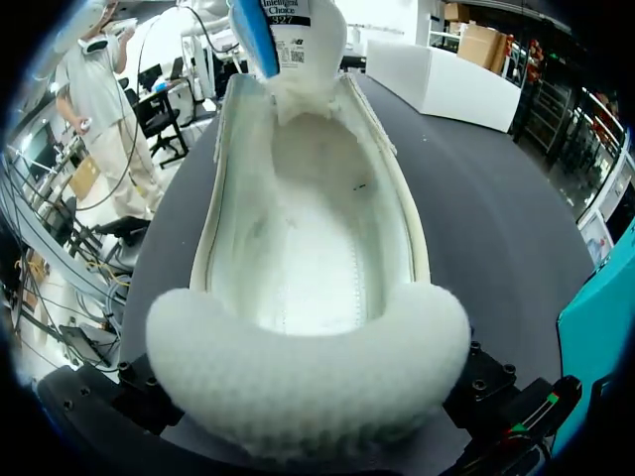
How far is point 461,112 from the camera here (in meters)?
0.311

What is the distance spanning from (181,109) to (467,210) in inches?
101.47

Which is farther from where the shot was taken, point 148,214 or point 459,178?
point 148,214

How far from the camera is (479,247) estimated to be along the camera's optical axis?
14.8 cm

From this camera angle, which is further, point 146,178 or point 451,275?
point 146,178

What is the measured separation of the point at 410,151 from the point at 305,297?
0.220m

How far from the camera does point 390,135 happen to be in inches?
10.20

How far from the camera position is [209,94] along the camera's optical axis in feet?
4.677

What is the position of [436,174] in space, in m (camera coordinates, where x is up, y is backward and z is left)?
(0.068, -0.207, -0.135)

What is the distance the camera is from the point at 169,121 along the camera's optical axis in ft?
4.511

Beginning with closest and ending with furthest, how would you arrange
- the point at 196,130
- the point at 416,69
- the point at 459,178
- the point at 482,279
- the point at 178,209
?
the point at 482,279 < the point at 178,209 < the point at 459,178 < the point at 416,69 < the point at 196,130

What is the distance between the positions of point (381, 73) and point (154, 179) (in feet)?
4.733

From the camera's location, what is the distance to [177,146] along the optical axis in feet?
5.405

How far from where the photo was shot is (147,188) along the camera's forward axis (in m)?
1.032

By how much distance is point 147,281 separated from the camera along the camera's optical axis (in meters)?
0.135

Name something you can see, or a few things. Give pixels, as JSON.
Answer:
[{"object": "tongue", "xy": [299, 59]}]

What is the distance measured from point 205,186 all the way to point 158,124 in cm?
203.9

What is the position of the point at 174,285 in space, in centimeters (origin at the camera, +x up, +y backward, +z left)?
(-4.1, -13.4, 11.4)
